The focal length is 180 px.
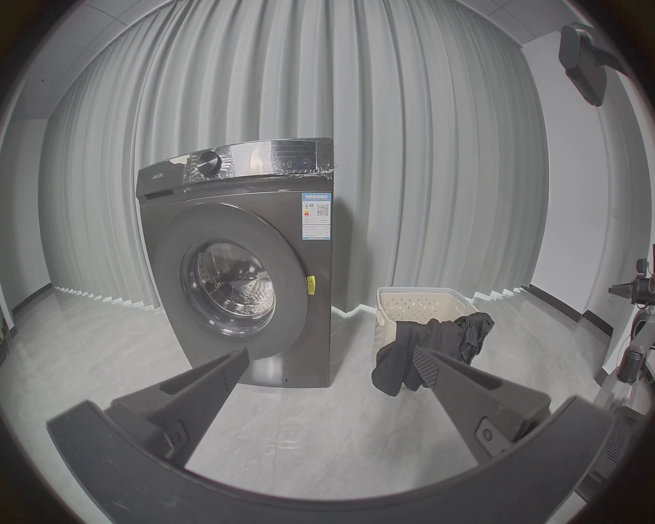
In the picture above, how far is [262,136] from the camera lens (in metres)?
0.798

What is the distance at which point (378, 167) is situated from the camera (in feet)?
2.950

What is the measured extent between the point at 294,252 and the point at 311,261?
0.157ft

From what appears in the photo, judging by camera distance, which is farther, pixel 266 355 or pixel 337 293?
pixel 337 293

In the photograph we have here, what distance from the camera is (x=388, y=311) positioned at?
29.76 inches

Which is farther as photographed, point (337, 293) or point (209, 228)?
point (337, 293)

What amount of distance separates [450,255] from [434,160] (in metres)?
0.637

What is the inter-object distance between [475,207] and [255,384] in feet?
5.090

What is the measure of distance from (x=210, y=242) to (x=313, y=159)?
33.1 cm

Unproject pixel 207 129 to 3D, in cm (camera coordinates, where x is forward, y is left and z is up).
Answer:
(69.8, 64.2, 71.4)

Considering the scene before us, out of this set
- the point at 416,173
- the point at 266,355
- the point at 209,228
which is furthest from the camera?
the point at 416,173

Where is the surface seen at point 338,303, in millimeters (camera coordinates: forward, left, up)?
(1119, -73, -263)

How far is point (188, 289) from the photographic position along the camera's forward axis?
462 millimetres

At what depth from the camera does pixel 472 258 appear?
3.657 ft

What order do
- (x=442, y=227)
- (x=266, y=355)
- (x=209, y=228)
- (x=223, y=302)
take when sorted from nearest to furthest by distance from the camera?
(x=209, y=228), (x=266, y=355), (x=223, y=302), (x=442, y=227)

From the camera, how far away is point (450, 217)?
967 millimetres

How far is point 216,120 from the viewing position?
70.7cm

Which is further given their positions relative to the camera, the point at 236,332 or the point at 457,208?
the point at 457,208

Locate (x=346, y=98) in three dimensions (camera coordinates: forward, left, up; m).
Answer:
(0.734, -0.104, 0.871)

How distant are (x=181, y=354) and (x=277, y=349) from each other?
2.255 ft

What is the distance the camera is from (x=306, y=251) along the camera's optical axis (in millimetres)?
430

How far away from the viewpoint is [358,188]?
87.3cm

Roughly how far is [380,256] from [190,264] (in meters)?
0.934
